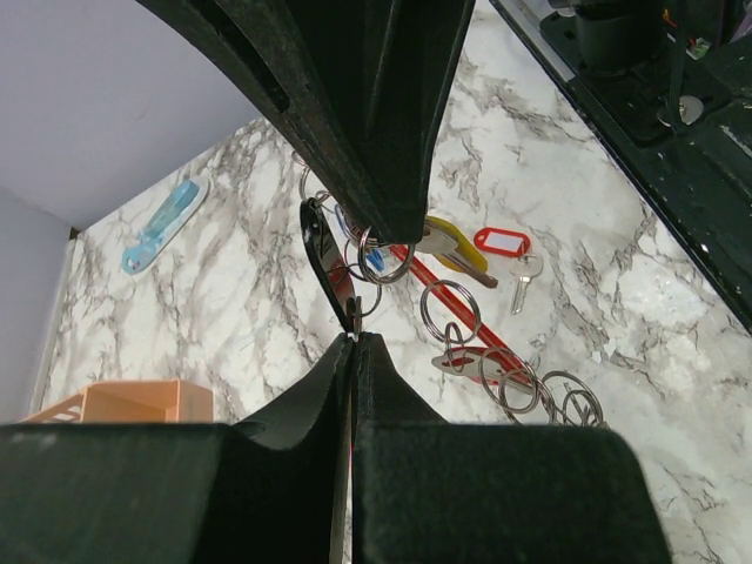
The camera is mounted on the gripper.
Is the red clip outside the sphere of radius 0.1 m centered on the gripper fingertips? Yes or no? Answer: yes
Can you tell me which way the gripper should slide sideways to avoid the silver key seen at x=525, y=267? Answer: left
